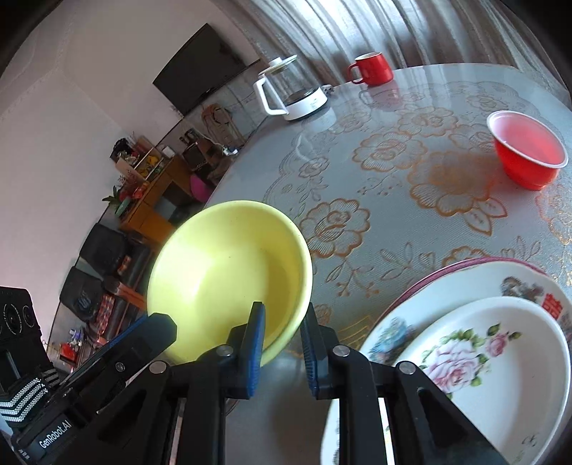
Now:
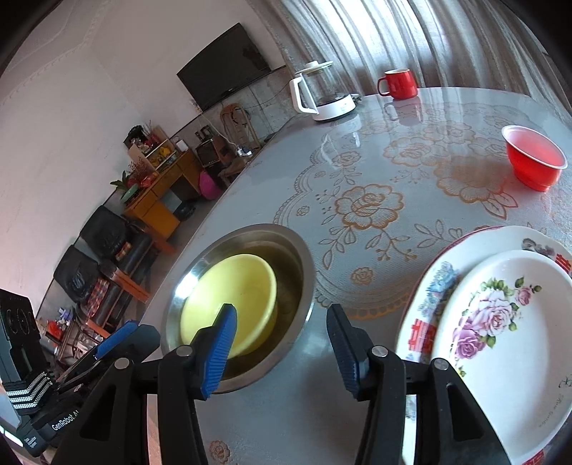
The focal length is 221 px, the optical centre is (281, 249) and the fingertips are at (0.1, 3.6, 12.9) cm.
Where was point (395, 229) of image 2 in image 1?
[358, 256]
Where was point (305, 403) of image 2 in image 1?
[278, 427]
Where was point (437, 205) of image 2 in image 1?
[408, 222]
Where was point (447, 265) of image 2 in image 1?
[397, 322]
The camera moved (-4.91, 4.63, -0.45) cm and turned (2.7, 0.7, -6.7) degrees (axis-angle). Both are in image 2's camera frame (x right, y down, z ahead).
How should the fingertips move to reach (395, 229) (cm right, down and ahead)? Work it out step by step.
Match in image 1: (358, 256)
Lens distortion: too large to triangulate
Depth by eye ≈ 20.7 cm
Right of the camera ≈ 11.9 cm
Down from the camera ≈ -2.2 cm
From the fingertips = (right, down, depth) − fingertips = (11.9, -2.2, 20.7) − (0.1, 3.6, 12.9) = (11.8, -5.8, 7.8) cm
Is that point where the fingertips would close? no
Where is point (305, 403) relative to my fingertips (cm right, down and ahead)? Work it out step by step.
Match in image 1: (278, 427)
Lens distortion: too large to triangulate
Depth by eye ≈ 14.0 cm
Right of the camera ≈ 1.9 cm
Down from the camera ≈ 11.9 cm
From the fingertips = (right, down, depth) − fingertips = (1.9, 11.9, 14.0) − (0.1, 3.6, 12.9) = (1.8, 8.3, 1.1) cm
Is that point where the fingertips would close? no
